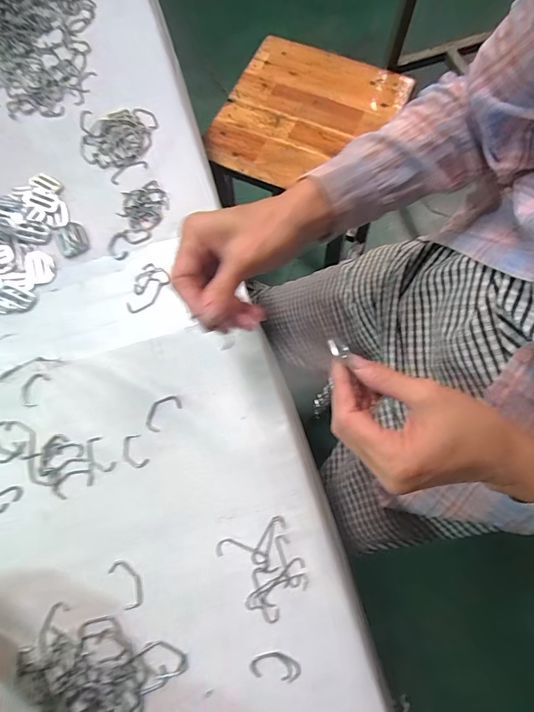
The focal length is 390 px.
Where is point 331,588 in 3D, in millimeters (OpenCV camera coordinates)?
(55, 191, 340)

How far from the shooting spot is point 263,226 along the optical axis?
0.265 m

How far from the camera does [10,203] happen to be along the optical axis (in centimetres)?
42.6

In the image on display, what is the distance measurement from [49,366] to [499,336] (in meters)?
0.414

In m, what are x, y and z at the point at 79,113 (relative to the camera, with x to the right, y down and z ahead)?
(-0.226, -0.297, 0.466)

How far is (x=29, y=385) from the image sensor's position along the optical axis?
39.2 cm

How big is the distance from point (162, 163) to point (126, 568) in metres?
0.417

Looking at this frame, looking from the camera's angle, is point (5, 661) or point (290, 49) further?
point (290, 49)

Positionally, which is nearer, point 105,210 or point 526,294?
point 526,294

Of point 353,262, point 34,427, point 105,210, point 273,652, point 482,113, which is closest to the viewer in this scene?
point 482,113

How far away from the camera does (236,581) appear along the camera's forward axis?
345 millimetres

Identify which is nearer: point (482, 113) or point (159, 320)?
point (482, 113)

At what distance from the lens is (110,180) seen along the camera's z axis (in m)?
0.440

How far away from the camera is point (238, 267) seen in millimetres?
263

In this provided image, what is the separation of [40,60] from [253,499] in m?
0.594

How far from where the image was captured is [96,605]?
1.141 feet

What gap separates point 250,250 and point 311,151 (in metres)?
0.460

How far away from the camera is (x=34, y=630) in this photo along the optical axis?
346 mm

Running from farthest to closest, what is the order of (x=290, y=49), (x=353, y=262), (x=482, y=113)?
1. (x=290, y=49)
2. (x=353, y=262)
3. (x=482, y=113)

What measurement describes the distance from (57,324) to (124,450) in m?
0.147

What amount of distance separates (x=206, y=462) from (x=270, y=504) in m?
0.069

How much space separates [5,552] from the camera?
0.360 metres

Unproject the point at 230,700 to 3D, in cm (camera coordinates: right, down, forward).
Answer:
(-2.7, 26.5, 32.6)
